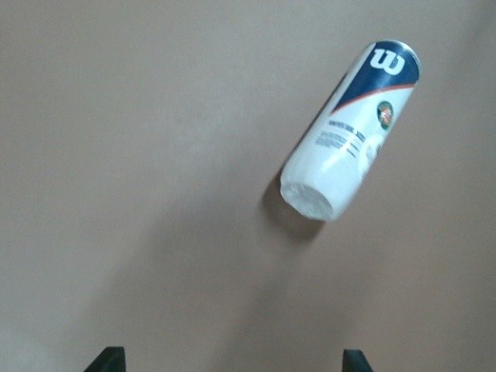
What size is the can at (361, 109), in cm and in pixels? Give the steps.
True size ≈ 22.3 cm
Edge pixels: (300, 212), (402, 42)
Size in the image = √((402 - 300)² + (212 - 42)²) = 198 px
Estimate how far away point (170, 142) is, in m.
0.363
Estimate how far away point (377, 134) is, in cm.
37.7
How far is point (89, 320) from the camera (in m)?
0.312
